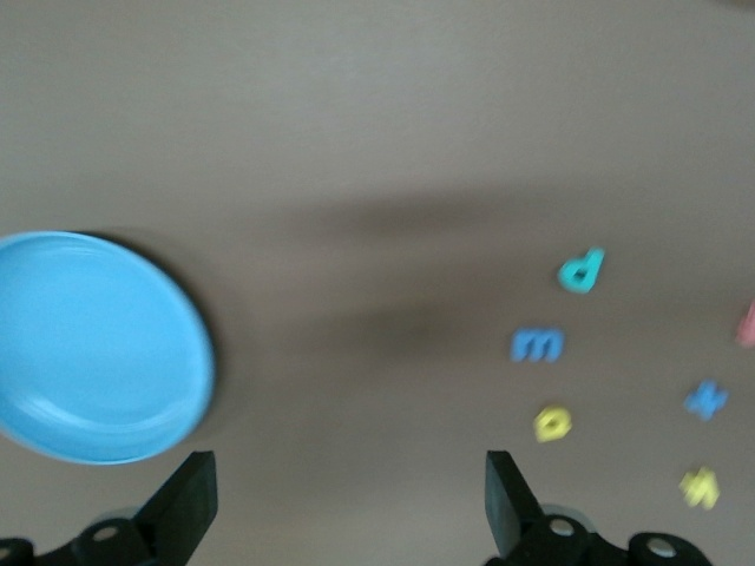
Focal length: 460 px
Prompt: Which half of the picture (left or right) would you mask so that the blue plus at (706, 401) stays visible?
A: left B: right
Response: A

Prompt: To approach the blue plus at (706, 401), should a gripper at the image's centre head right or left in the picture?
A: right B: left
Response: A

